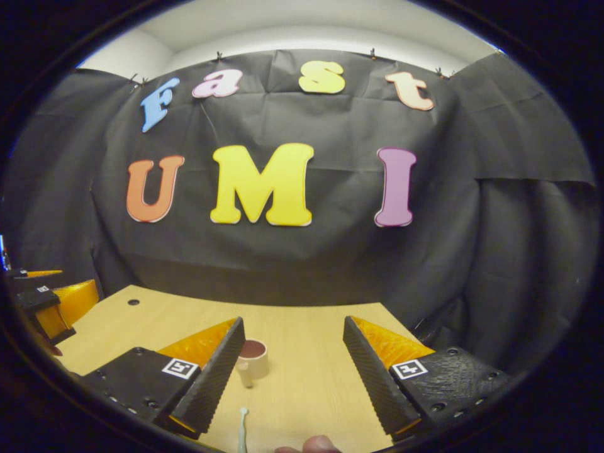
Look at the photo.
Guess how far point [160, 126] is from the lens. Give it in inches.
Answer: I'd say 25.2 in.
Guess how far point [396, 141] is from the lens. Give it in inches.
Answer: I'd say 24.7 in.
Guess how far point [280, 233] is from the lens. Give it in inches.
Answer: I'd say 26.2 in.
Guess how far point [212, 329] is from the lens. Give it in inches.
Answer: I'd say 4.5 in.
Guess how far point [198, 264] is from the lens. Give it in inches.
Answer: I'd say 25.8 in.
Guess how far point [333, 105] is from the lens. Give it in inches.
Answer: I'd say 25.3 in.
